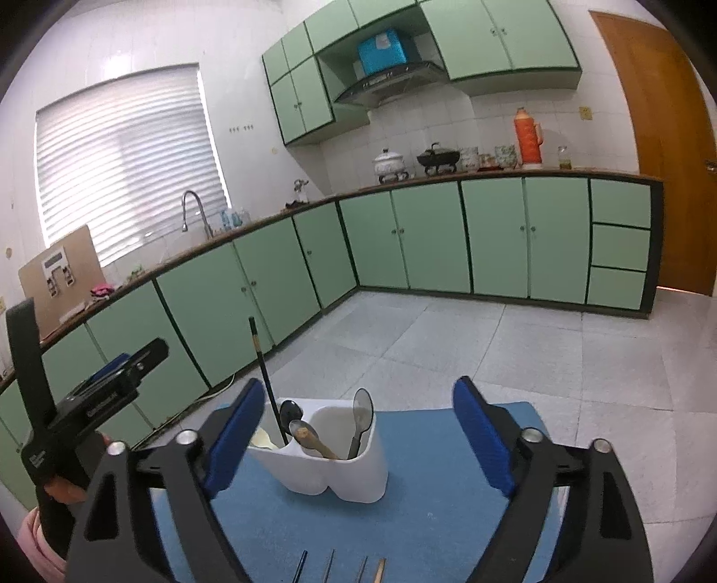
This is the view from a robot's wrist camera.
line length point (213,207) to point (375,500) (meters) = 2.11
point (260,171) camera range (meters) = 2.03
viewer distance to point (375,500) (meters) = 0.28
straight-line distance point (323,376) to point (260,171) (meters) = 1.75
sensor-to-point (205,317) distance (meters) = 1.33
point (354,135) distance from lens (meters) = 2.20
